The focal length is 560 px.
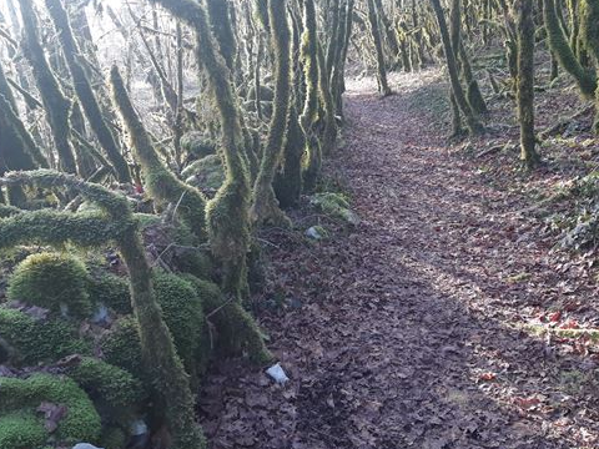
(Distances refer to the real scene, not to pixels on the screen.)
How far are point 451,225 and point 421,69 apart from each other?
75.8ft

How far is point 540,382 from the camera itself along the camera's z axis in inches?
251

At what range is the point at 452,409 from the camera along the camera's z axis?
20.6 feet

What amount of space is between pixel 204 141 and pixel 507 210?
21.4 feet

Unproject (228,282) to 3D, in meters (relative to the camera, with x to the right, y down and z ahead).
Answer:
(-0.91, 0.75, 7.42)

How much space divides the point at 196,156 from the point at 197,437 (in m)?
7.69

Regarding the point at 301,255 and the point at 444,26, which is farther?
the point at 444,26

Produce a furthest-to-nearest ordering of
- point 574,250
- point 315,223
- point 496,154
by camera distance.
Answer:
point 496,154, point 315,223, point 574,250

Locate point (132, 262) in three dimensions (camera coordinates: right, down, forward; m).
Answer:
(-1.47, 0.33, 5.11)

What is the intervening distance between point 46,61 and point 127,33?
2.05 metres

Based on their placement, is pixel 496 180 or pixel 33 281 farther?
pixel 496 180

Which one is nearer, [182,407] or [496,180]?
[182,407]

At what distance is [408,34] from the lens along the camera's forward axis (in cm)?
3287

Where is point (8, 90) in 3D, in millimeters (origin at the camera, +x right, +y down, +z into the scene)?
(-4973, -2305, 9880)

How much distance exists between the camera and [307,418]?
627cm

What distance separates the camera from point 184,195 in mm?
7697

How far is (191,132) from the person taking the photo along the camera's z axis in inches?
496

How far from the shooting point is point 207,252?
7.66 meters

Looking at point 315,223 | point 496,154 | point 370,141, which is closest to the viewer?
point 315,223

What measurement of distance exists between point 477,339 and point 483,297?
122cm

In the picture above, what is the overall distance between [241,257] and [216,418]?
2.15m

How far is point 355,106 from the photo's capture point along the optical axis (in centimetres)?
2780

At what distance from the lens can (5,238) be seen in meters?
5.08
